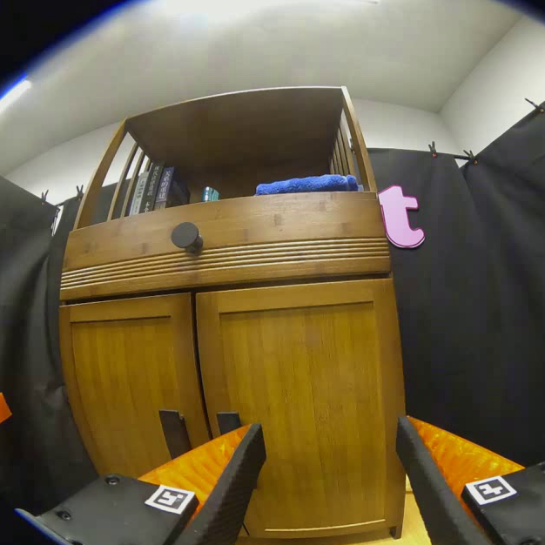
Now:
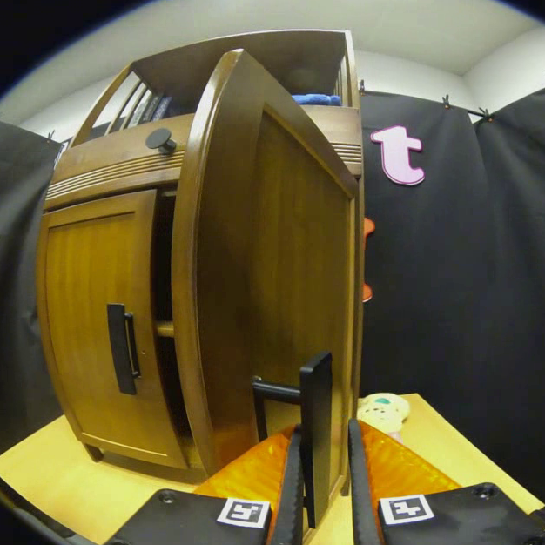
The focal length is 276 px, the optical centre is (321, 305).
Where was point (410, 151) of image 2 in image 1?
[408, 211]
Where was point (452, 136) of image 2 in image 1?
[444, 187]
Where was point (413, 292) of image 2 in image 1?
[424, 346]
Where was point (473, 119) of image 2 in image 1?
[459, 164]
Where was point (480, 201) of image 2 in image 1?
[478, 252]
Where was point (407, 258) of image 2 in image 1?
[415, 316]
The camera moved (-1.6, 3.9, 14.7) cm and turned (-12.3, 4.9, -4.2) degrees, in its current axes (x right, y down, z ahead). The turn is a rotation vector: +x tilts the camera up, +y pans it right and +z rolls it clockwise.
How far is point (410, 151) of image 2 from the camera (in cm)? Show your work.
In image 1: (408, 211)
Lens distortion: too large to triangulate
Depth by eye: about 98.2 cm
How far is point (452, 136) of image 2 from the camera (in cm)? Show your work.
In image 1: (444, 187)
Lens distortion: too large to triangulate
Depth by eye: about 101.7 cm
